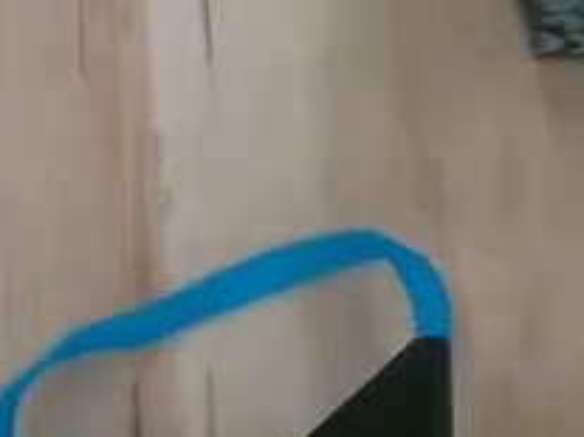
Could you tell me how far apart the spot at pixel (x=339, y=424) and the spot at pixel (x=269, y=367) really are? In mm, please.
71 millimeters
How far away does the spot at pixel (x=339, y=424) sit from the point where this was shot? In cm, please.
8.0 centimeters
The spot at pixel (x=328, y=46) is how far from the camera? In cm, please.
16.1 centimeters
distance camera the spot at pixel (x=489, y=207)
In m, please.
0.144 meters
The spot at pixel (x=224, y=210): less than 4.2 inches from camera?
No
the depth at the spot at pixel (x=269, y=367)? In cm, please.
15.0 centimeters
